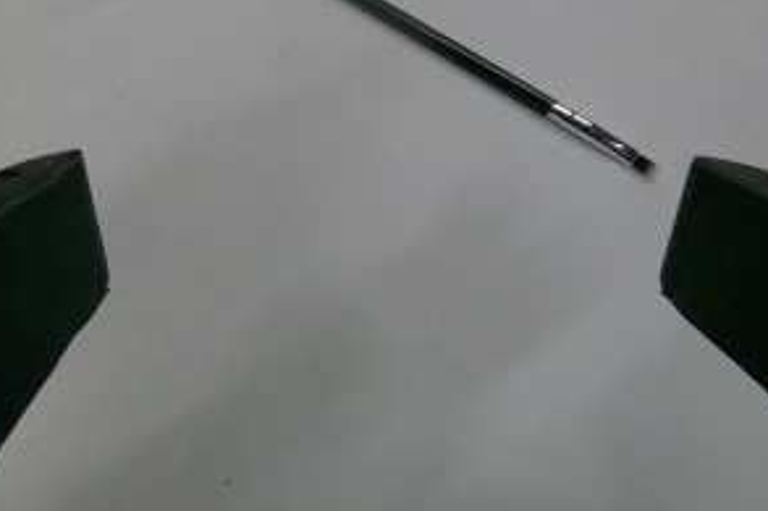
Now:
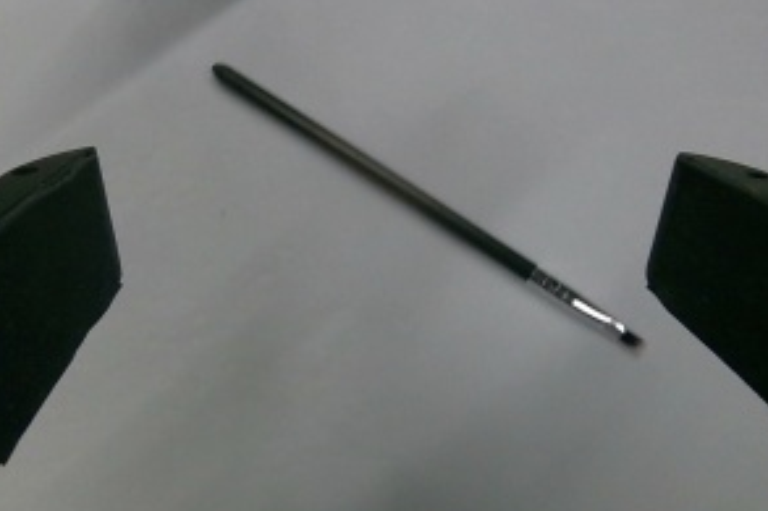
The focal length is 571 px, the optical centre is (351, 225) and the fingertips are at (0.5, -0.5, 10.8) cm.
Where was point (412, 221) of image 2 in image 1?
[460, 77]
